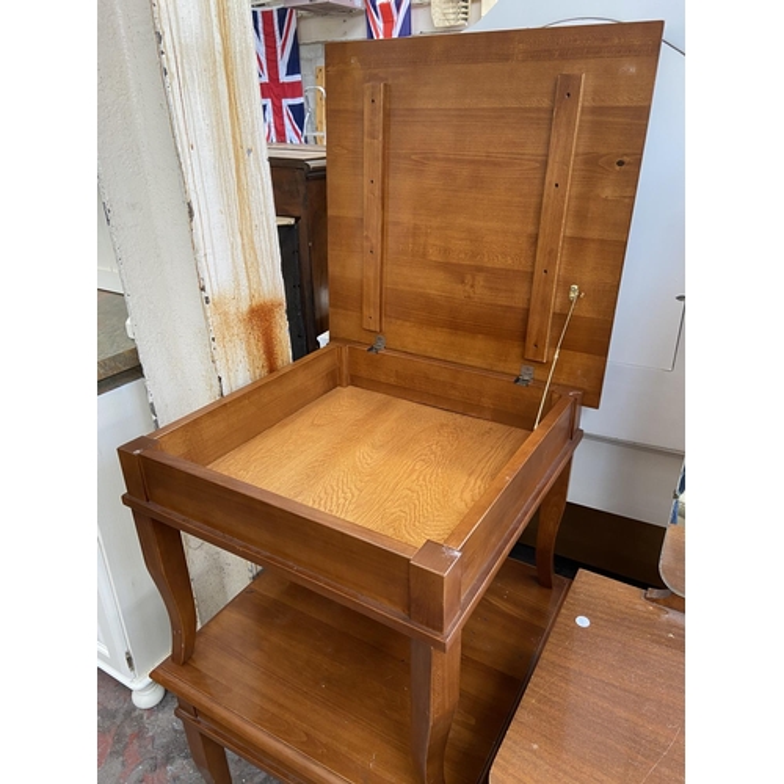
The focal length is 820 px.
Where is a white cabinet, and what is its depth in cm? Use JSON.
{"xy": [123, 558], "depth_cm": 203.1}
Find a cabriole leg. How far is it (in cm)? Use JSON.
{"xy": [170, 580], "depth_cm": 163.9}
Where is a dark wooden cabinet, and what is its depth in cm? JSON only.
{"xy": [308, 240], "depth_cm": 218.5}
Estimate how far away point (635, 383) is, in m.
2.16
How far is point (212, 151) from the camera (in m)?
1.69
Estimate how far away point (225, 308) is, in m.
1.80
